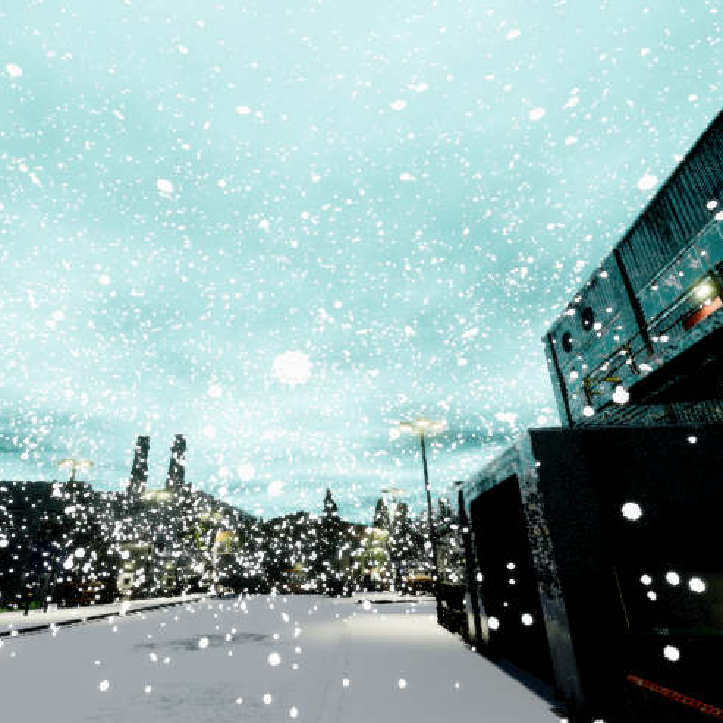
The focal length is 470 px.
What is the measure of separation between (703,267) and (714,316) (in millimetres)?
6176

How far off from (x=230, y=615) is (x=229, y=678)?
67.9 feet

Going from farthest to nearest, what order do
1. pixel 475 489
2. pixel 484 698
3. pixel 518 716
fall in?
pixel 475 489 > pixel 484 698 > pixel 518 716

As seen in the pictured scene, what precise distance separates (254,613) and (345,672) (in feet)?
75.6

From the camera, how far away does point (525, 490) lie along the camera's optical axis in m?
10.3

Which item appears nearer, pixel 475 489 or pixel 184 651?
pixel 475 489

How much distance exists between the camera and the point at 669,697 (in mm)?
6009

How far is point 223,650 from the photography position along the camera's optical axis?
672 inches

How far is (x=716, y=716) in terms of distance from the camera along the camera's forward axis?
5303 millimetres

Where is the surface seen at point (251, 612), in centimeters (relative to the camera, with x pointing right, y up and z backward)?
(-799, -1779, -3302)

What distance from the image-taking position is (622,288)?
2095cm

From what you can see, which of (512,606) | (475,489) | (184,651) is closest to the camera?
(512,606)

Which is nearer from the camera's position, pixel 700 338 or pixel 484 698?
pixel 484 698

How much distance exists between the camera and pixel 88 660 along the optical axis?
49.1ft

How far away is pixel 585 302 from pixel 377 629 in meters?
18.3

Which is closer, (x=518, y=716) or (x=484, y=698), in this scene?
(x=518, y=716)

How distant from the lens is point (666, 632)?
7896mm

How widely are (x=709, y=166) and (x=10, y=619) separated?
128ft

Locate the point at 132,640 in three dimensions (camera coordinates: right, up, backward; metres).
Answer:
(-9.94, -12.00, -19.57)

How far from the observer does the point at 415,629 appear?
68.2 ft

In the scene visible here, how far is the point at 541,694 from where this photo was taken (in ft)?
33.4

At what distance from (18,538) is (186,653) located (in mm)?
32362

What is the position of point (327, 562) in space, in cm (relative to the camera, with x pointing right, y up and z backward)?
(-379, -2071, -4867)
